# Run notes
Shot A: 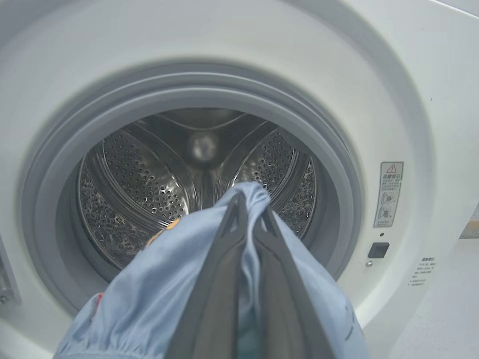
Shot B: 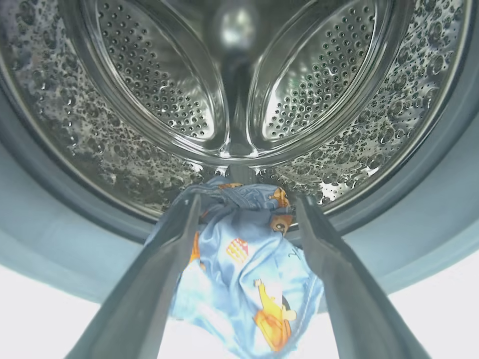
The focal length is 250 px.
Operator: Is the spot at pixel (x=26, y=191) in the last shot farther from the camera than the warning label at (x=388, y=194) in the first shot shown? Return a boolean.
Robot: false
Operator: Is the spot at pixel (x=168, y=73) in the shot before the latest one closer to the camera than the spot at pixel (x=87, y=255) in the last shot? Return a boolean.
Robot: true
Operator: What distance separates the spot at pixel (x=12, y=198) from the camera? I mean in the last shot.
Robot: roughly 178 mm
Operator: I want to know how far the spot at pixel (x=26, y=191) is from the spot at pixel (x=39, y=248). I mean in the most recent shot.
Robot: roughly 46 mm
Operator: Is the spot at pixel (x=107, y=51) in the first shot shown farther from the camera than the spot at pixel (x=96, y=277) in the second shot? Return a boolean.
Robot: false
